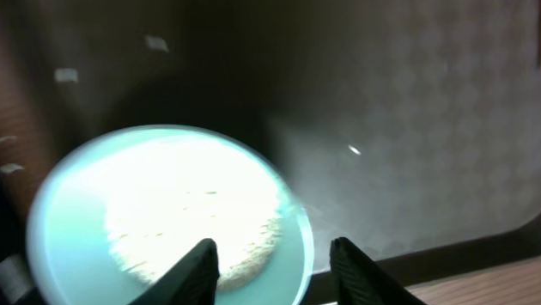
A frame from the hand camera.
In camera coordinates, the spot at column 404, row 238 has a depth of 6.8 inches.
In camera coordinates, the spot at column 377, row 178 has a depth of 6.4 inches.
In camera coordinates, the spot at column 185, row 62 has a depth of 5.7 inches.
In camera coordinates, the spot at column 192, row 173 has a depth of 6.0 inches.
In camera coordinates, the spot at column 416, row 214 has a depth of 6.6 inches.
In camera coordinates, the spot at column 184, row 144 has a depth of 5.9 inches.
